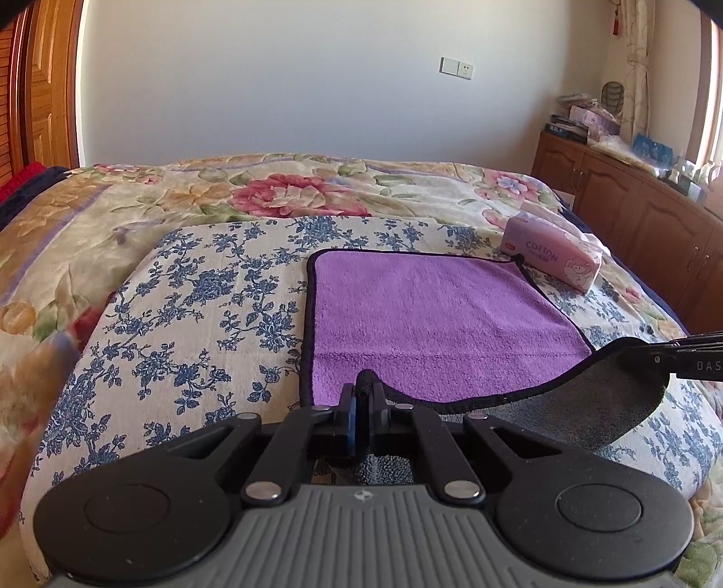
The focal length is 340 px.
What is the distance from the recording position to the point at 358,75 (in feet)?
4.146

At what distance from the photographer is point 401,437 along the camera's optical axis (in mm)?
94

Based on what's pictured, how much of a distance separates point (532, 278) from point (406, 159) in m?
1.345

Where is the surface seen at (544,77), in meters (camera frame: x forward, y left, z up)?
(1.301, -0.982, 1.284)

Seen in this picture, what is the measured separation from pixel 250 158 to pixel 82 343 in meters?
0.664

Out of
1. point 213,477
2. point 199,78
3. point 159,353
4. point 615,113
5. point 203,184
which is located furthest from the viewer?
point 615,113

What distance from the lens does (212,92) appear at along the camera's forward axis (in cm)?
118.0

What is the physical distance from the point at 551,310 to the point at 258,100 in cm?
150.6

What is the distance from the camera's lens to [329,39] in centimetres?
112.8

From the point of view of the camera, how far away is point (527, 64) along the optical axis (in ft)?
4.117

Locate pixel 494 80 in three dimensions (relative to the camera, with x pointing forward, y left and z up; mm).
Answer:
(1322, -662, 1185)

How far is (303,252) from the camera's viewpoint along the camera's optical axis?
39.5 centimetres

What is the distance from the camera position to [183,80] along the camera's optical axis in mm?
1104

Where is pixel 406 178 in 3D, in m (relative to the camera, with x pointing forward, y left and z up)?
(0.772, -0.102, 0.328)

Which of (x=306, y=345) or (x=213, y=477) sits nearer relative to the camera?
(x=213, y=477)

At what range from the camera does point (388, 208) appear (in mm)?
623

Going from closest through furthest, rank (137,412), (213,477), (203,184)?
(213,477), (137,412), (203,184)

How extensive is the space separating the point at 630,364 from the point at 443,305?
18.8 centimetres

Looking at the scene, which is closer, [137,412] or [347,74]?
[137,412]

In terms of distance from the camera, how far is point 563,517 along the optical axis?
1.81 inches

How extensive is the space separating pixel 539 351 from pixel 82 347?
1.449ft

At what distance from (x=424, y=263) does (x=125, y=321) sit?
0.334 m

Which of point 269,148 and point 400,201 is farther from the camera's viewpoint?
point 269,148
